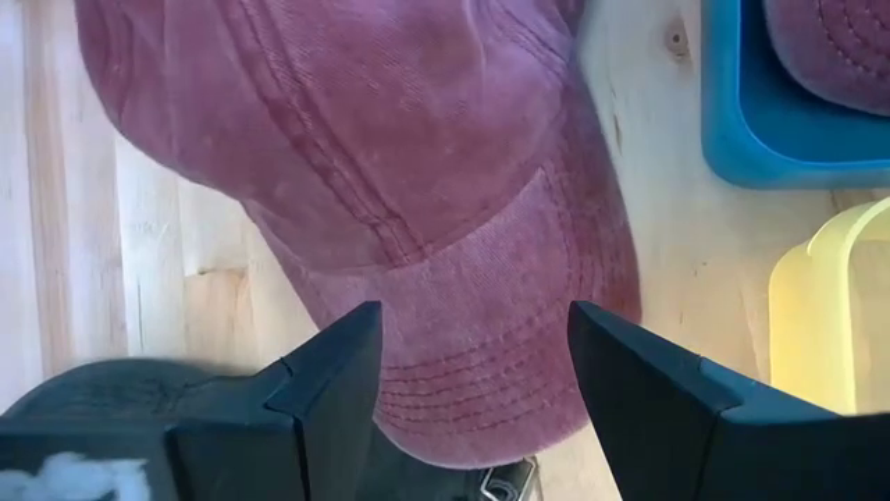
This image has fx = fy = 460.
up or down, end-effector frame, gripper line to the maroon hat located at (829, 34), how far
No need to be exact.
7 centimeters up in the wrist view.
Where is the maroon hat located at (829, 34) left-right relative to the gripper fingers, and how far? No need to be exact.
Approximately 11 centimeters right.
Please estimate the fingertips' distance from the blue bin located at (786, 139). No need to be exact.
Estimated at 14 centimeters.
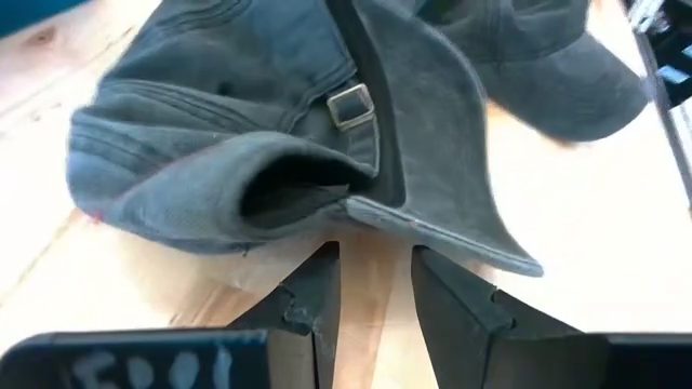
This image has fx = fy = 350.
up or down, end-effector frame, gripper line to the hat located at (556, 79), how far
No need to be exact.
5 centimeters up in the wrist view.
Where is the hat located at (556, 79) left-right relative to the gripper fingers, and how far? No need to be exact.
Approximately 15 centimeters right.
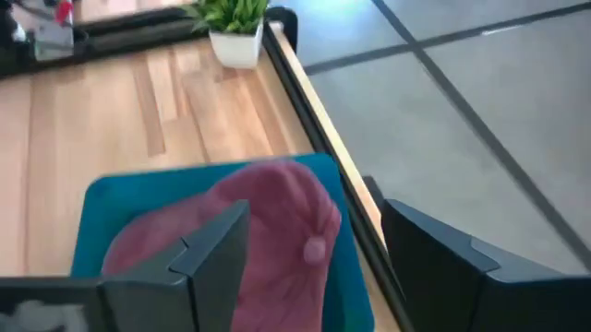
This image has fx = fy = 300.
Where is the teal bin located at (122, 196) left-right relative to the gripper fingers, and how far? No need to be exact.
Approximately 20 centimeters left.
